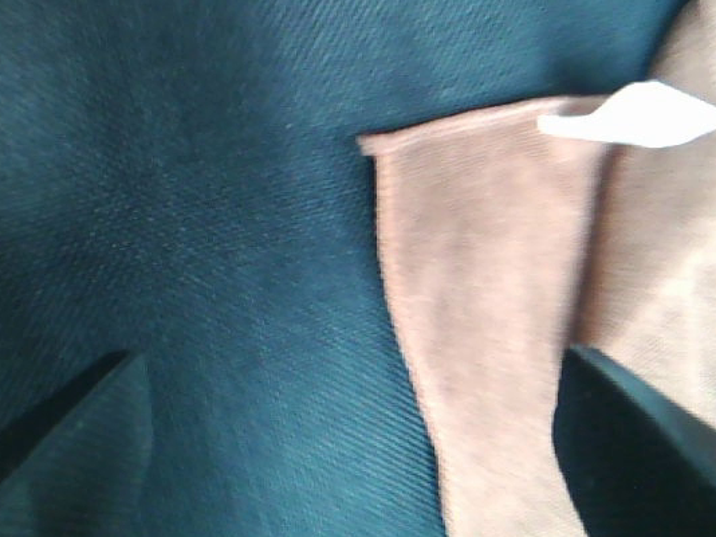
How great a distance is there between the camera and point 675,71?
19.0cm

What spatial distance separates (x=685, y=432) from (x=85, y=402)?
3.24 inches

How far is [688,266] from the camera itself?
203 millimetres

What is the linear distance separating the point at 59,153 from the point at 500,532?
6.23 inches

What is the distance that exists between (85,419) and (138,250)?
6.4cm

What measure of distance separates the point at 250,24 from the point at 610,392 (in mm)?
109

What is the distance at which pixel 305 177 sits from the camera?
16.2cm

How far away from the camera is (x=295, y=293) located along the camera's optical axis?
0.547 feet

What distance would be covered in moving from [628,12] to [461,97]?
0.183 ft

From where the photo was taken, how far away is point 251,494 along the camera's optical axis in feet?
0.57

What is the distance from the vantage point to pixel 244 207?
158 mm

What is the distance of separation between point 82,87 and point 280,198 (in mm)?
50

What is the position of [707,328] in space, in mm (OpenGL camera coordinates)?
(109, -18, -210)

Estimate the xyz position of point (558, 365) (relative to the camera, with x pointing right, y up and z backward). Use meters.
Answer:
(0.058, -0.028, -0.197)

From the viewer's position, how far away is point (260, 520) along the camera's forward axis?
0.17 meters

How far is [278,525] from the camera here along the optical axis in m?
0.18

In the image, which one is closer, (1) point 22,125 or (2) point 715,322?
(1) point 22,125

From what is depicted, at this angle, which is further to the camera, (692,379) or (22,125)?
(692,379)

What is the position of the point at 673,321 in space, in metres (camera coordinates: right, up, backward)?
(0.096, -0.016, -0.205)

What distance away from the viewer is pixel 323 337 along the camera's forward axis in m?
0.17
